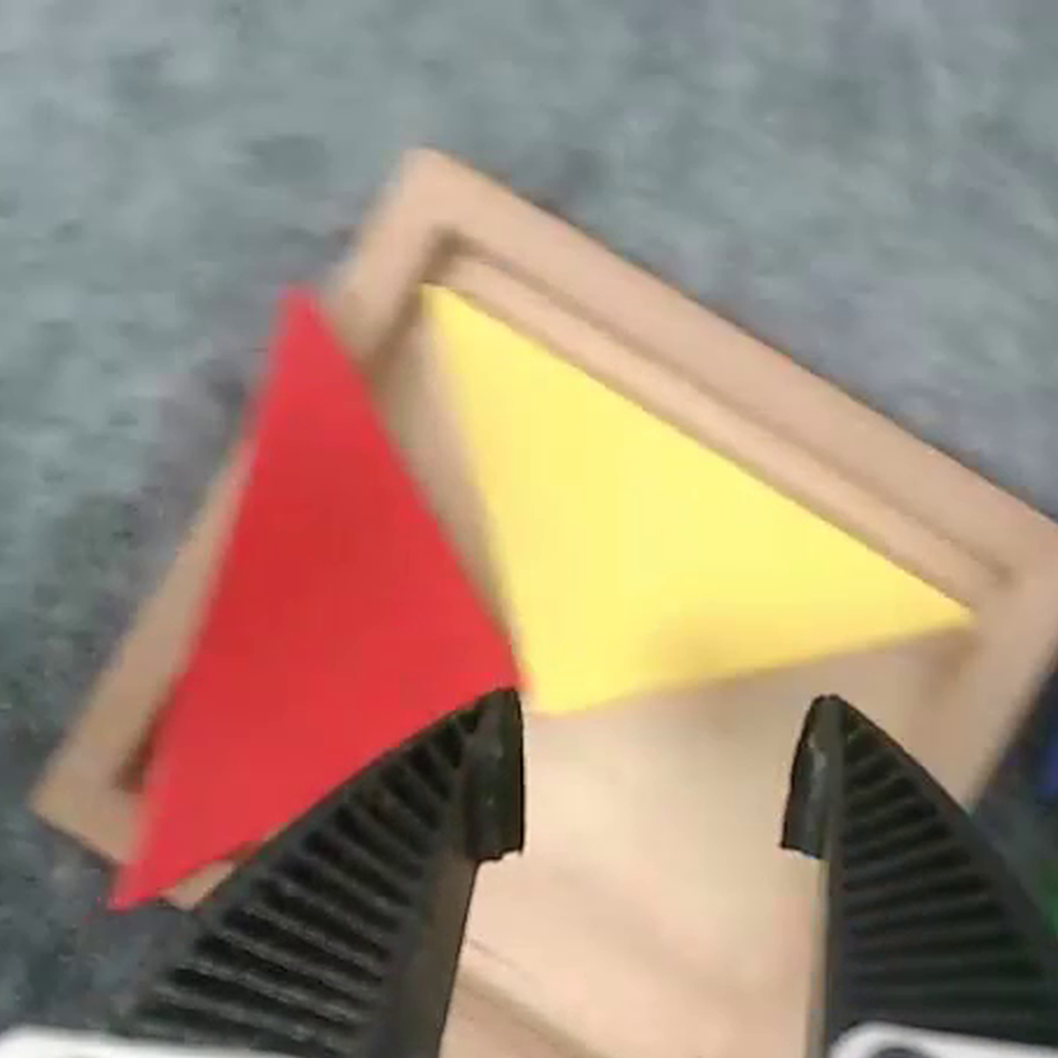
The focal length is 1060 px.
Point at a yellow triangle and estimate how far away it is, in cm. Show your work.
Position in the image: (643, 550)
Endpoints: (541, 711), (703, 446)
Size in the image = sqrt((703 - 541)^2 + (711 - 446)^2) = 311 px
True size ≈ 5.0 cm
Depth = focal length * true size / size in the image = 1060 * 5.0 / 311 = 17.0 cm
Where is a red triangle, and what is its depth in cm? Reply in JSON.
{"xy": [316, 617], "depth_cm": 17.2}
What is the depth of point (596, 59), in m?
0.182
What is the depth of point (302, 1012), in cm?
8.2
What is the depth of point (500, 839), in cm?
11.7
